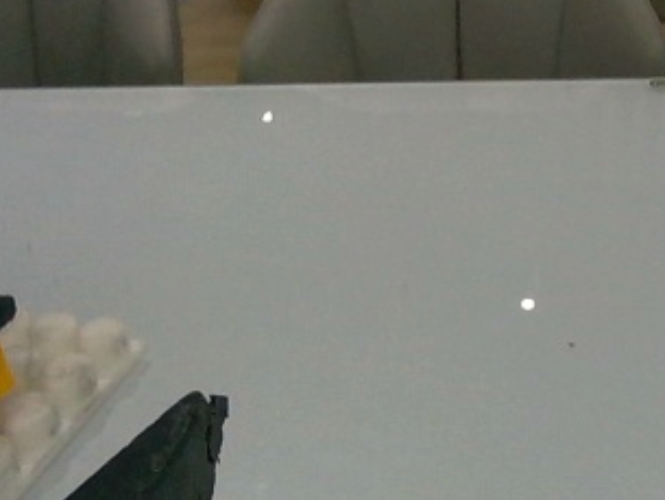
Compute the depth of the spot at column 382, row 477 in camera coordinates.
approx. 443 millimeters
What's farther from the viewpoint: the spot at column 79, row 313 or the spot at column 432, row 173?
the spot at column 432, row 173
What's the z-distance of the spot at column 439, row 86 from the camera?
approx. 874 millimeters
